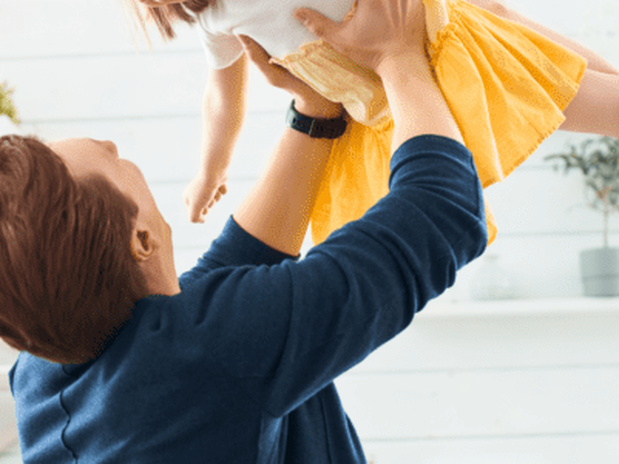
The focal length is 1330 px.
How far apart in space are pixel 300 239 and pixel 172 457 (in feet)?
1.37

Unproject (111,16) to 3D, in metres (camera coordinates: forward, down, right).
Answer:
(3.37, -0.55, -0.50)

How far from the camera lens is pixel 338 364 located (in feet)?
3.56

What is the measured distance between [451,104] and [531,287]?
1.97m

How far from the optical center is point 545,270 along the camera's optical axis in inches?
127

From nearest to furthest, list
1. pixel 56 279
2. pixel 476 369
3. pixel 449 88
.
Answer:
pixel 56 279 < pixel 449 88 < pixel 476 369

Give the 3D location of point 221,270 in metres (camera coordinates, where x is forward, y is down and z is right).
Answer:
(1.16, 0.03, -0.08)

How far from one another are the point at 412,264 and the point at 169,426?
24cm

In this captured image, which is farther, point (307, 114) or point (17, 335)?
point (307, 114)

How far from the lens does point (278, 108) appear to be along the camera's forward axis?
3.31 m

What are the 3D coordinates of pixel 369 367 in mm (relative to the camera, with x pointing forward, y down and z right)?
(3225, 330, 146)

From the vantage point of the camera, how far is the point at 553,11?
3306 mm

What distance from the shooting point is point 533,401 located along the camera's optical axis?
3209mm

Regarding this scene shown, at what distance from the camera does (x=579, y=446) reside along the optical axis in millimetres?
3181

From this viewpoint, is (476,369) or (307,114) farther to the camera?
(476,369)

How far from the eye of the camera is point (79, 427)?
1163 millimetres

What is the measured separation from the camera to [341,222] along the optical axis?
4.93 ft

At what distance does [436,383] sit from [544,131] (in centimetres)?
189

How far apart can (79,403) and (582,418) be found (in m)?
2.22

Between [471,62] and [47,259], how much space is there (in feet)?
1.64

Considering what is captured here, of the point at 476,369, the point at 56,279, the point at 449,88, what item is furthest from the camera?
the point at 476,369

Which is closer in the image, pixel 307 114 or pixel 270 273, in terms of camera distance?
pixel 270 273

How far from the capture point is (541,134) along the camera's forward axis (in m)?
1.38
